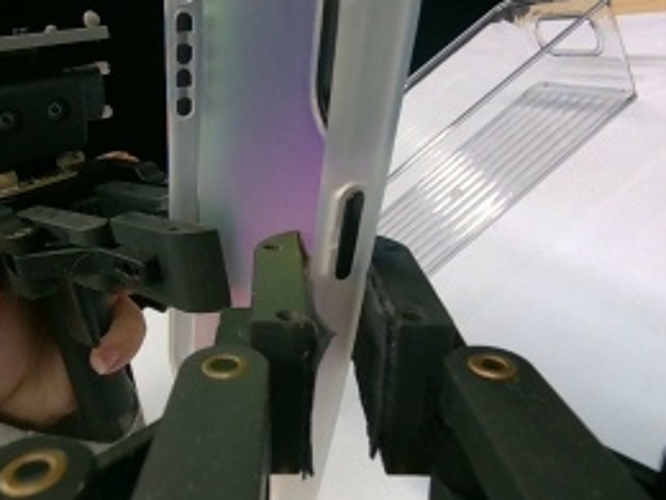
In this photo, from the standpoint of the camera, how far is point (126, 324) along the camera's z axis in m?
0.240

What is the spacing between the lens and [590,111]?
0.392m

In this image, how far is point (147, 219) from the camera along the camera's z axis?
0.588 feet

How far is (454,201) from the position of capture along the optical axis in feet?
1.312

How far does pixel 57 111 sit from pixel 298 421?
205 mm

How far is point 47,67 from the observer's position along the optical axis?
229 mm

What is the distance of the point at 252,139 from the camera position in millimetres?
152

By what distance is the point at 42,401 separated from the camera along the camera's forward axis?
0.245 m

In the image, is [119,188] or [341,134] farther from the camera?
[119,188]

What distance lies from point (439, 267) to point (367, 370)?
272 mm

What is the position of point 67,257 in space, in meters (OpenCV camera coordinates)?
(-0.088, 0.003, 0.178)

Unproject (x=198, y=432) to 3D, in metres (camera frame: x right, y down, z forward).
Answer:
(-0.015, 0.020, 0.059)

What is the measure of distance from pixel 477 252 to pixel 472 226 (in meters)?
0.026

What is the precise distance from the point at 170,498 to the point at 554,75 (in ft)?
1.537

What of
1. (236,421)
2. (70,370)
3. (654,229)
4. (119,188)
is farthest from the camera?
(654,229)

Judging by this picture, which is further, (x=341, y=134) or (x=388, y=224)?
(x=388, y=224)

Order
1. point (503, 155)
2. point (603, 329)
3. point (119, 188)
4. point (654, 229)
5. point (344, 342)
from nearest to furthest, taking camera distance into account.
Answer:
point (344, 342)
point (119, 188)
point (603, 329)
point (654, 229)
point (503, 155)

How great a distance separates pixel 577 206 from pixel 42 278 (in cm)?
28.6

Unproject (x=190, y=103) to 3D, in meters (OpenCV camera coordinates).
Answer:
(-0.043, -0.044, 0.164)

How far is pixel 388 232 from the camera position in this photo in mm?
416

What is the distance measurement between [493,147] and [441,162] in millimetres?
41

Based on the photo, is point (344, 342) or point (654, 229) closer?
point (344, 342)

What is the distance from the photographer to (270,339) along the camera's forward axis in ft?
0.251
